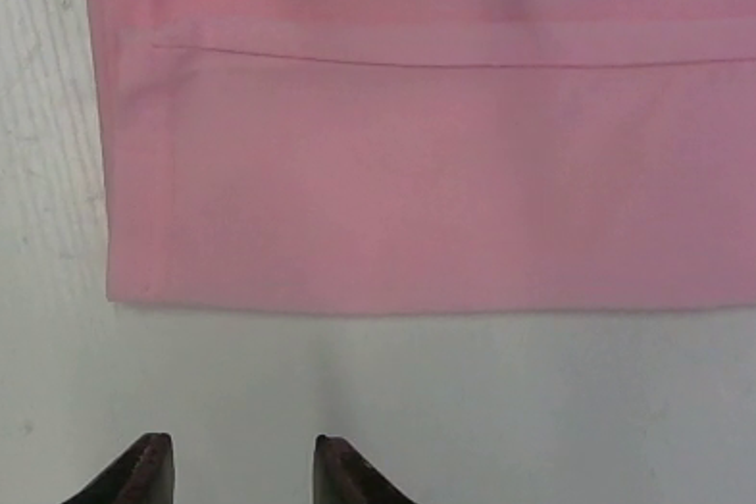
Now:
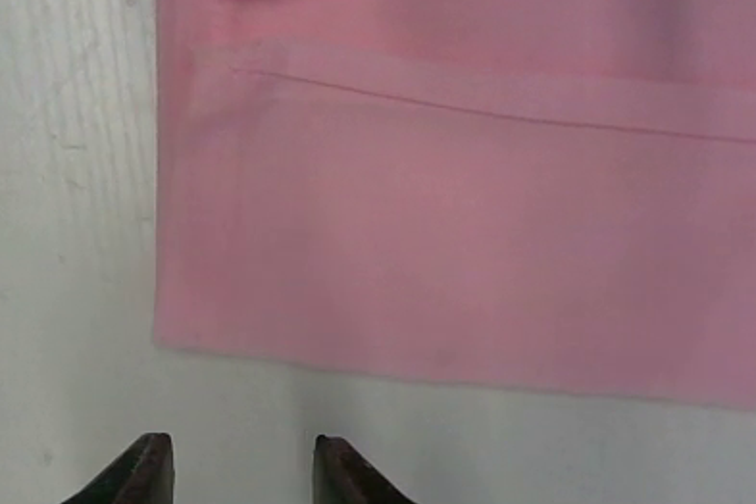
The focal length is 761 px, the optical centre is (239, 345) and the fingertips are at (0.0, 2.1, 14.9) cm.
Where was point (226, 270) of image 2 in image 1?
[171, 232]
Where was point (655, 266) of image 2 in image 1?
[555, 188]
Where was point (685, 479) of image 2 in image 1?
[616, 392]
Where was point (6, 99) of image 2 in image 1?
out of view
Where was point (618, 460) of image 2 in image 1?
[553, 380]
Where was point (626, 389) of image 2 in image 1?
[550, 306]
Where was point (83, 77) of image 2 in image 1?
[30, 76]
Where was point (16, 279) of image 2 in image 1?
out of view
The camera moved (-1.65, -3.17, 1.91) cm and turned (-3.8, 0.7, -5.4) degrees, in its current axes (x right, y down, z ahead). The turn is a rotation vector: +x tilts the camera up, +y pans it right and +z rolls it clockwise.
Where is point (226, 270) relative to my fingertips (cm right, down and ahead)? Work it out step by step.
Match in image 1: (171, 232)
Lens distortion: small
Without the rotation = (171, 232) rotated by (3.8, -0.7, 5.4) degrees = (174, 173)
Disparity in y = 173 − 270 = -97 px
Pixels from centre = 173 − 345 = -172 px
Depth = (focal length × move down − pixels from centre × move ahead) ÷ disparity = (761 × (-3.17) − (-172) × 1.91) ÷ (-97) = (-2412.37 − (-328.52)) ÷ (-97) = -2083.85 ÷ (-97) = 21.5 cm
Right of the camera = (x − centre x) × depth ÷ focal length = (226 − 239) × 21.5 ÷ 761 = -0.4 cm
Down from the camera = (y − centre y) × depth ÷ focal length = (270 − 345) × 21.5 ÷ 761 = -2.1 cm
Offset = (right, down, depth) − fingertips = (-0.4, -2.1, 21.5) − (0.0, 2.1, 14.9) = (-0.4, -4.2, 6.6) cm
Between the fingers? no
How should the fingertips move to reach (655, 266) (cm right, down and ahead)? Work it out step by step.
Match in image 1: (555, 188)
Lens distortion: small
Without the rotation = (555, 188) rotated by (3.8, -0.7, 5.4) degrees = (565, 166)
Disparity in y = 166 − 266 = -100 px
Pixels from centre = 166 − 345 = -179 px
Depth = (focal length × move down − pixels from centre × move ahead) ÷ disparity = (761 × (-3.17) − (-179) × 1.91) ÷ (-100) = (-2412.37 − (-341.89)) ÷ (-100) = -2070.48 ÷ (-100) = 20.7 cm
Right of the camera = (x − centre x) × depth ÷ focal length = (655 − 239) × 20.7 ÷ 761 = 11.3 cm
Down from the camera = (y − centre y) × depth ÷ focal length = (266 − 345) × 20.7 ÷ 761 = -2.1 cm
Offset = (right, down, depth) − fingertips = (11.3, -2.1, 20.7) − (0.0, 2.1, 14.9) = (11.3, -4.2, 5.8) cm
Between the fingers? no
